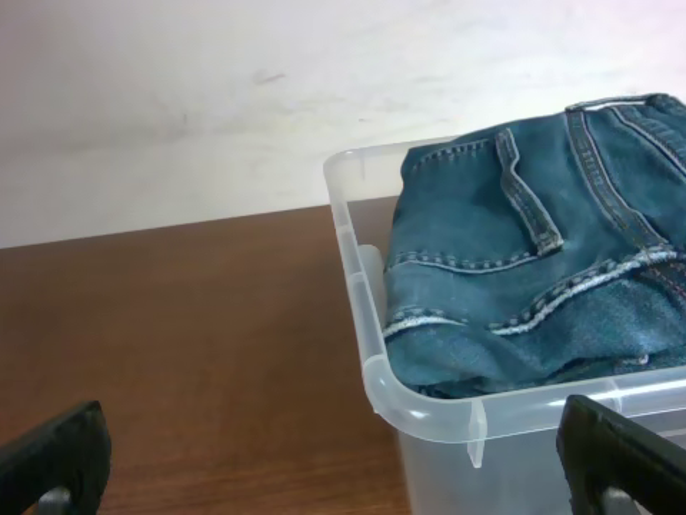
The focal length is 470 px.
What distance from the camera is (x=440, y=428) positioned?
152 mm

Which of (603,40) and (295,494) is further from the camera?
(603,40)

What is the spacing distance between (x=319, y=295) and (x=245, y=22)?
0.324 metres

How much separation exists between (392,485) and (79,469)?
0.725 feet

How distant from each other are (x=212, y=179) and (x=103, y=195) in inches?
5.76

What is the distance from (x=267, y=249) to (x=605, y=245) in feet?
1.275

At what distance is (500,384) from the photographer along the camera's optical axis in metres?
0.192

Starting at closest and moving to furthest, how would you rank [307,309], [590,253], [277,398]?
[590,253]
[277,398]
[307,309]

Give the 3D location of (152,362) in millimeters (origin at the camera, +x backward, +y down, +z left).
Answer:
(-388, 89, 161)

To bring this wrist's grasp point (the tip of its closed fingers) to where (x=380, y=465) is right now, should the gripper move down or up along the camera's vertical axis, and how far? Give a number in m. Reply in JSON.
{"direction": "down", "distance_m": 0.092}

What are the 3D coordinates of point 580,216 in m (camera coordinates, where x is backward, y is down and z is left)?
(-0.242, -0.021, -0.124)

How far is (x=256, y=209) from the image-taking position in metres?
0.631

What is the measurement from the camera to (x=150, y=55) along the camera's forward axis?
1.744ft

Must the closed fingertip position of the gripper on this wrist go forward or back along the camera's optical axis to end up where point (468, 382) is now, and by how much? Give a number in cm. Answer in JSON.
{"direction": "forward", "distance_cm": 10.1}

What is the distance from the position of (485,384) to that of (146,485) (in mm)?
224

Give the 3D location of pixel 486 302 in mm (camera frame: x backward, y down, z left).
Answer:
(-223, 22, -69)

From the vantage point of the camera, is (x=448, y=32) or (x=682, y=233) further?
(x=448, y=32)

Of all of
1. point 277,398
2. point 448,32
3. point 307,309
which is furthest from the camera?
point 448,32

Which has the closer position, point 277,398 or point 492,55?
point 277,398

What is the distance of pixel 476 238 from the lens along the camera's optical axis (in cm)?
27.1

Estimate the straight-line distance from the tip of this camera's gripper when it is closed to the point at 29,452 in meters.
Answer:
0.053

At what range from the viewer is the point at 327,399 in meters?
0.331

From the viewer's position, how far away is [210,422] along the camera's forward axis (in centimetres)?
32.4

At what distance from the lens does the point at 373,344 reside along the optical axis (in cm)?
17.2

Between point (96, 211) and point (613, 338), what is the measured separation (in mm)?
627

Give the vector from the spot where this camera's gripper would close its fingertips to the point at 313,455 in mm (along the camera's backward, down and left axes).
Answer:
(-197, 91, 17)

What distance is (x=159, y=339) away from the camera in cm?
41.5
